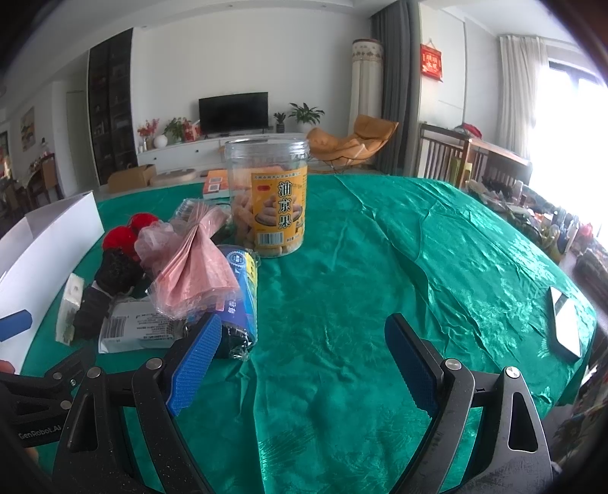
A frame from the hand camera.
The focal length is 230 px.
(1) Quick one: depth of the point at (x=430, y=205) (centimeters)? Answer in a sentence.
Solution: The camera sees the point at (x=430, y=205) at a depth of 51.7 cm.
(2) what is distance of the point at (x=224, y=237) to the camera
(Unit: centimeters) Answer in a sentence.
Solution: Seen from the camera, the point at (x=224, y=237) lies at a depth of 36.3 cm.
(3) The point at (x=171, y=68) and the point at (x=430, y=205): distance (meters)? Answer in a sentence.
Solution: Going straight from the point at (x=171, y=68) to the point at (x=430, y=205) covers 3.301 m.
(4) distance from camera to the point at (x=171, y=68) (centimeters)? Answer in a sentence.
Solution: The depth of the point at (x=171, y=68) is 196.6 cm.
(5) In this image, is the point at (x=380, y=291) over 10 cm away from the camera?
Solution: yes
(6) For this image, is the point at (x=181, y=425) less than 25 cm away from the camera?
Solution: yes
